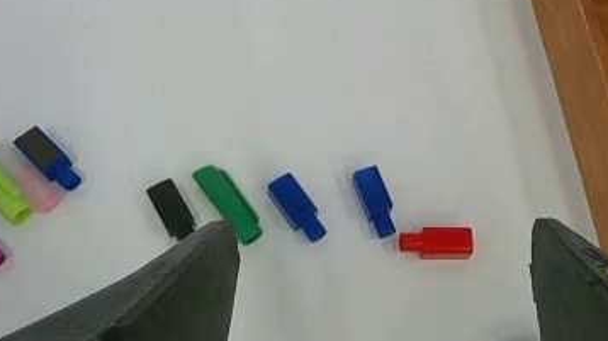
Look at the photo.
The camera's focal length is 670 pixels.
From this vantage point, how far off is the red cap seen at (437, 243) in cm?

30.5 cm

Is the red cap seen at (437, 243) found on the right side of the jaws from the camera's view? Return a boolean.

true

